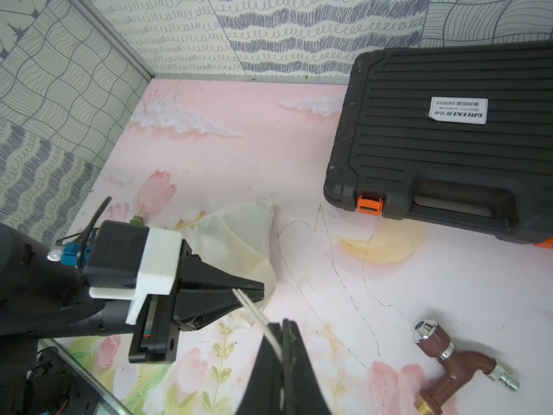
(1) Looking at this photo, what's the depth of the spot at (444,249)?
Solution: It's roughly 35.1 centimetres from the lens.
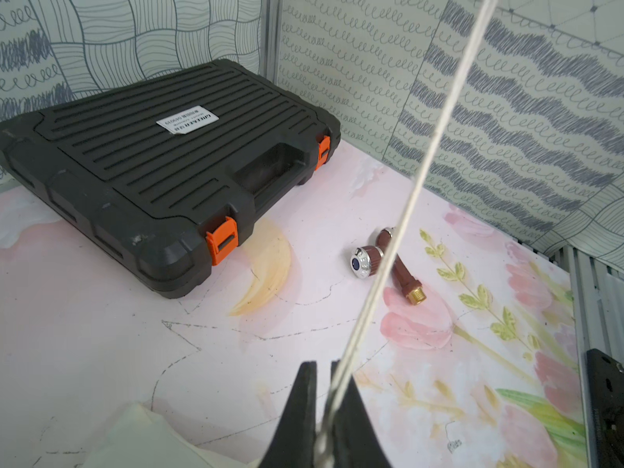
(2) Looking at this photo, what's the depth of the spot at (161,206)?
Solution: It's roughly 26.8 centimetres from the lens.
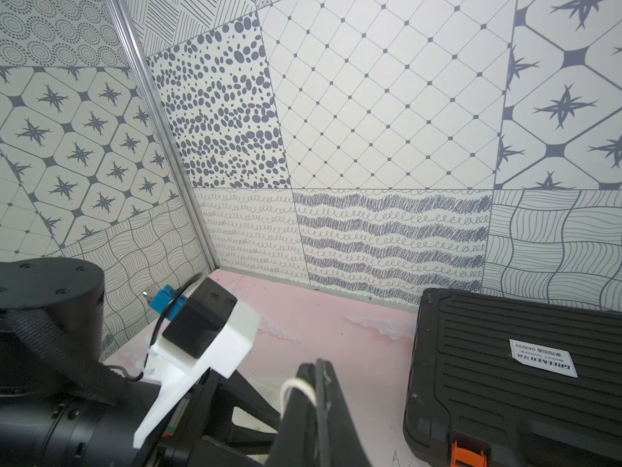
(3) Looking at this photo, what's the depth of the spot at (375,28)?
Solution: It's roughly 41.7 centimetres from the lens.
